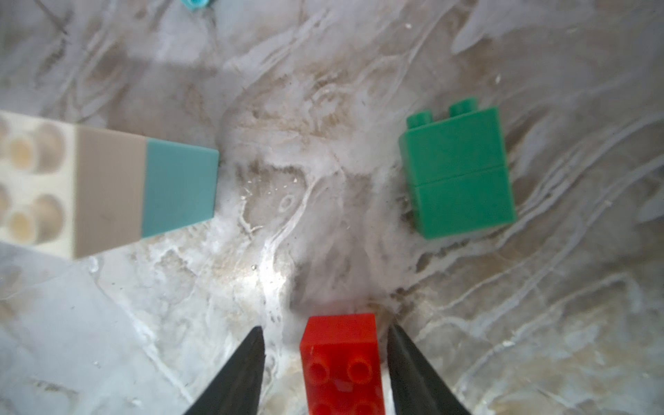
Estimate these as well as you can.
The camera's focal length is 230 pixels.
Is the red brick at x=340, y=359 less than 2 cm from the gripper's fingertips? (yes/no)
yes
